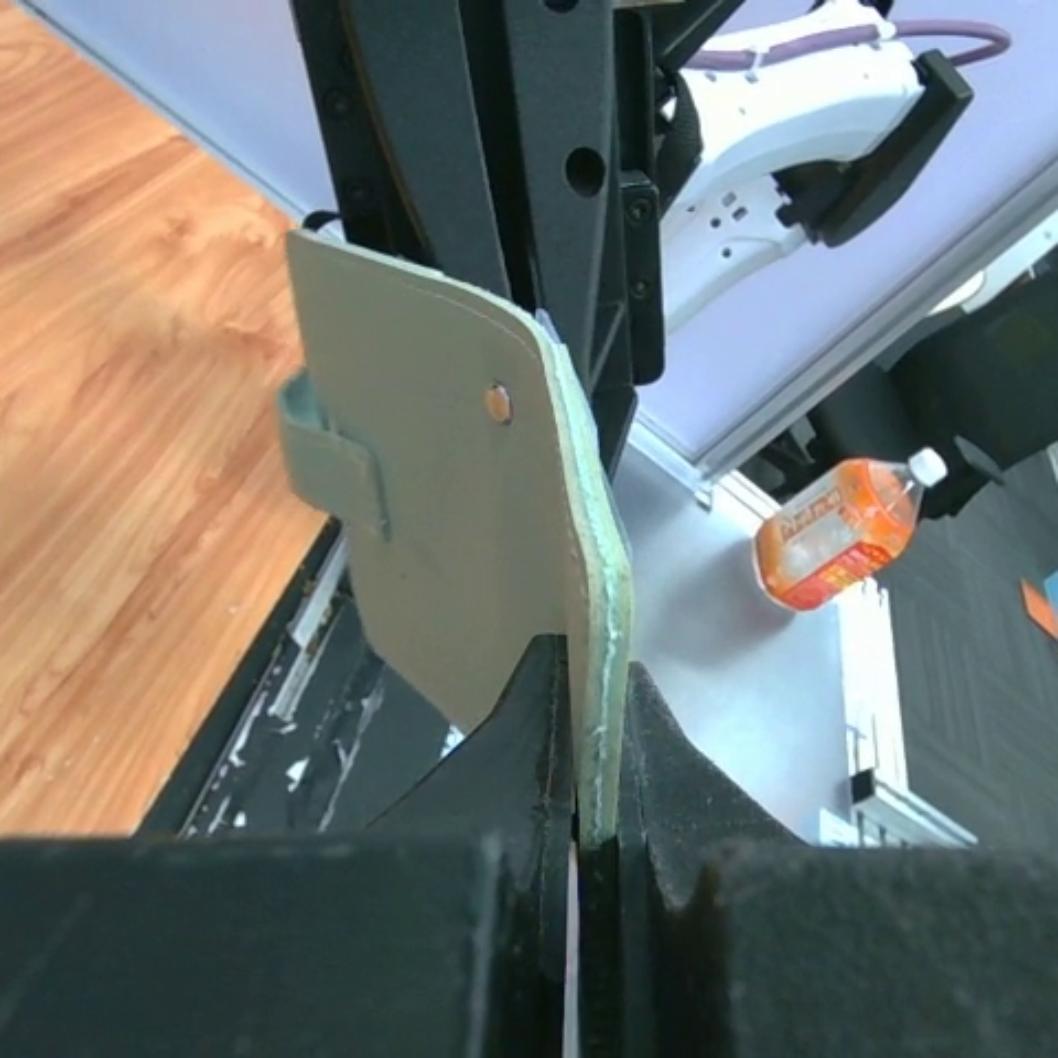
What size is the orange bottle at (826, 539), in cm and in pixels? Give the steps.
Actual size ≈ 20.5 cm
Edge pixels: (763, 585), (941, 458)
Apparent size = √((941 − 763)² + (585 − 458)²) = 219 px
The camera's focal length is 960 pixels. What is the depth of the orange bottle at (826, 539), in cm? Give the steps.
Depth = focal length × actual size / apparent size = 960 × 20.5 / 219 = 89.9 cm
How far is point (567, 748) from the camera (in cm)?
10.1
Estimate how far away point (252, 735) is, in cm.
52.4
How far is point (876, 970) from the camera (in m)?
0.031
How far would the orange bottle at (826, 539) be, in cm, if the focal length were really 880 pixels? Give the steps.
Depth = focal length × actual size / apparent size = 880 × 20.5 / 219 = 82.4 cm
